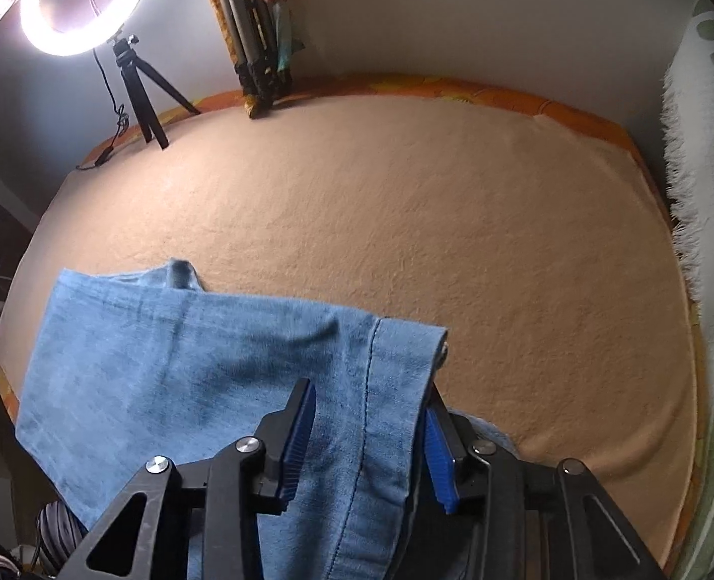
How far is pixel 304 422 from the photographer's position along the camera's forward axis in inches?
3.80

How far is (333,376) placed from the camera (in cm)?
14.7

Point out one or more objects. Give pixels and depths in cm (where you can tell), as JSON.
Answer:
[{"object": "bed", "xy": [408, 209], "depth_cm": 28.0}, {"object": "lit ring light", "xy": [81, 7]}, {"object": "pants", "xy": [217, 360], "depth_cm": 16.7}]

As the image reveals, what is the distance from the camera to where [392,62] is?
381 millimetres

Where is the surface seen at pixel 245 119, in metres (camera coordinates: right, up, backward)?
(-0.166, 0.258, -0.398)

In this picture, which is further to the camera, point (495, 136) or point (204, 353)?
point (495, 136)

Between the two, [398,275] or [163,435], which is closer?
[163,435]

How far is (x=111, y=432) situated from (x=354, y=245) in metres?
0.254

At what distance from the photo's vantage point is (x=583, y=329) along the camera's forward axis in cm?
20.5

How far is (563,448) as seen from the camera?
0.558ft

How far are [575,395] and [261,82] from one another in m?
0.498

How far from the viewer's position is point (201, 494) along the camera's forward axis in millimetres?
60

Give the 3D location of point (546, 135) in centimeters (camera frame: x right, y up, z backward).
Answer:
(25.8, 21.5, -33.1)

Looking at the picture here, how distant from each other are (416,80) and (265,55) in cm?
22.6

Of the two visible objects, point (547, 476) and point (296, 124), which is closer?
point (547, 476)

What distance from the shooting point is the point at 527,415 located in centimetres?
18.5

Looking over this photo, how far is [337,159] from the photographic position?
32.8 cm

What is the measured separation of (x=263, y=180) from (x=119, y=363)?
0.242m
